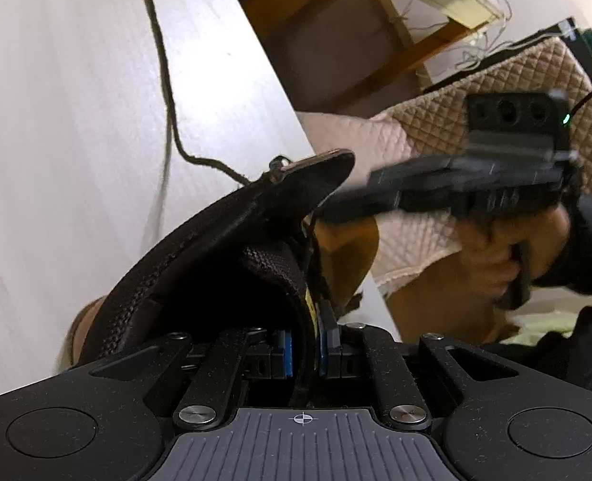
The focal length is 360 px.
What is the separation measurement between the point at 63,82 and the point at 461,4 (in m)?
1.211

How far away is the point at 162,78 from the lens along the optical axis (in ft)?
0.910

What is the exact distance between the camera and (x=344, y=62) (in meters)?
1.488

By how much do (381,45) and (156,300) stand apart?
6.611 feet

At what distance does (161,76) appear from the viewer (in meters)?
0.277

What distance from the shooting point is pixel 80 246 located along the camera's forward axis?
21.9 centimetres

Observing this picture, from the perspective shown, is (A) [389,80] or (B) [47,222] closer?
(B) [47,222]

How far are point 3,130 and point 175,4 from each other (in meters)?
0.214

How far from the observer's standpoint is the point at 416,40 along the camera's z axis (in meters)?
1.820

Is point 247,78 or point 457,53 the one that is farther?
point 457,53

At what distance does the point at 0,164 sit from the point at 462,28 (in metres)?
1.520

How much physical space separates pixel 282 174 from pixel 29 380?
0.222 m

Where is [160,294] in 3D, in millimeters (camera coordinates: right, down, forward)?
(-40, 16, 100)

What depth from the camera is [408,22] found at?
1.823 meters

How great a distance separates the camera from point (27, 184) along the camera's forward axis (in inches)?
7.88

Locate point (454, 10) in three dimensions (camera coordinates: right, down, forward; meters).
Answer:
(0.542, -0.785, 0.952)

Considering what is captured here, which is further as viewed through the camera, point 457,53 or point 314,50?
point 457,53

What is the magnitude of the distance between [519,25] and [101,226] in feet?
6.774

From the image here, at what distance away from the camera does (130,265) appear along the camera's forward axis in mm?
240

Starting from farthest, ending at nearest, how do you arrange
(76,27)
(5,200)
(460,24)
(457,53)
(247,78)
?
(457,53)
(460,24)
(247,78)
(76,27)
(5,200)

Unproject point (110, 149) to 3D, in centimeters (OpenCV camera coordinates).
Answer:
(-14.4, -6.9, 24.4)

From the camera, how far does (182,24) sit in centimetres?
29.6

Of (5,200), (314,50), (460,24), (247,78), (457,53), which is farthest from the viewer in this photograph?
(457,53)
